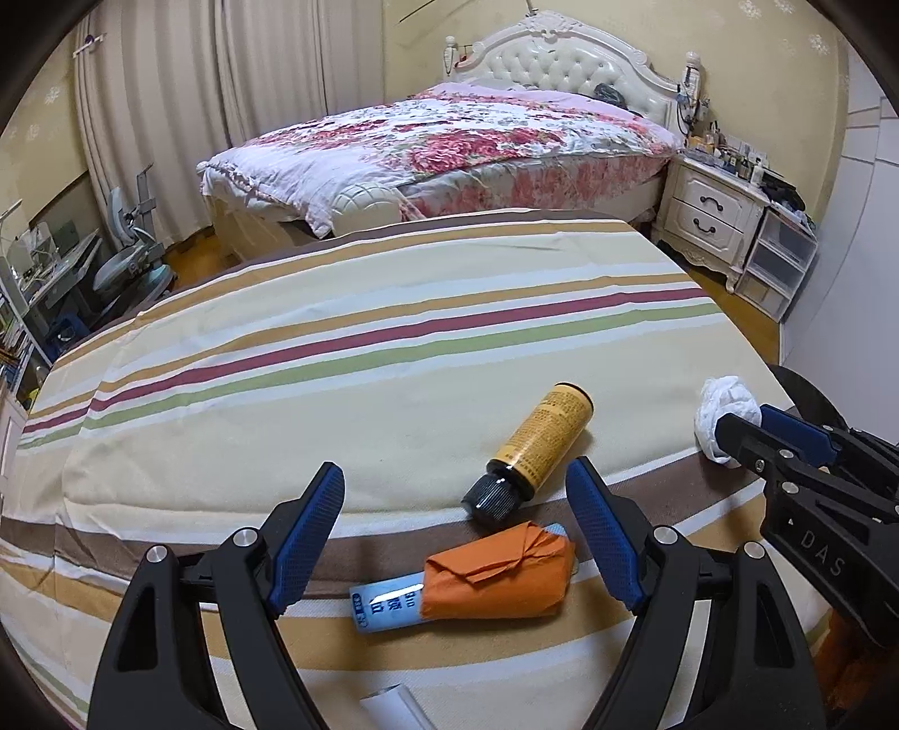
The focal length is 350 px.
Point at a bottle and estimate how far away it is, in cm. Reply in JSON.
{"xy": [541, 442], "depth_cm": 13.3}
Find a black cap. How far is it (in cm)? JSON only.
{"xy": [491, 500], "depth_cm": 12.2}
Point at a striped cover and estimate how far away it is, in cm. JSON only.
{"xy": [391, 353], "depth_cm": 19.6}
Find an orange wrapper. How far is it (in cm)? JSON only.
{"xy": [513, 574], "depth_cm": 10.2}
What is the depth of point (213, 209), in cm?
133.5
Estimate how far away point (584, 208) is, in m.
0.86
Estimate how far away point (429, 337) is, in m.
0.20
